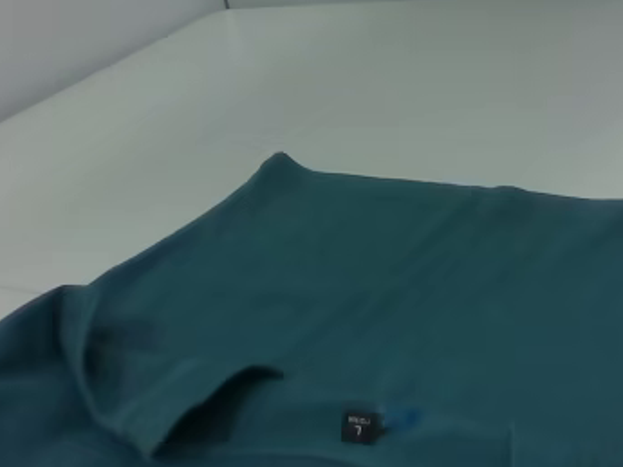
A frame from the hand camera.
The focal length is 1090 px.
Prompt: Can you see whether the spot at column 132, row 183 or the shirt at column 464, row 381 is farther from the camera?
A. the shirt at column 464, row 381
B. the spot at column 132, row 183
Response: B

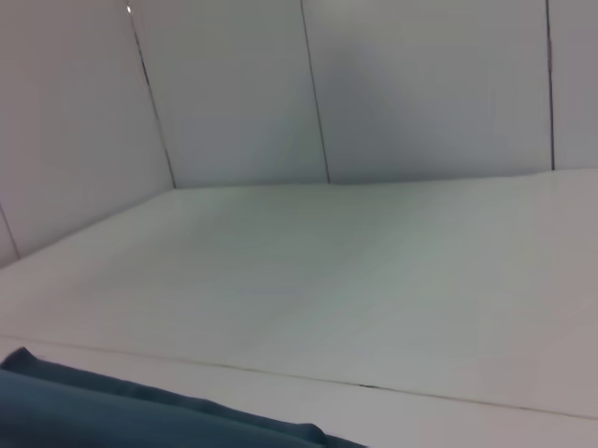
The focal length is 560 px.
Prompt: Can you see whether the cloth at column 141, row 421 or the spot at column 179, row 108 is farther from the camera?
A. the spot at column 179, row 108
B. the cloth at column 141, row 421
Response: A

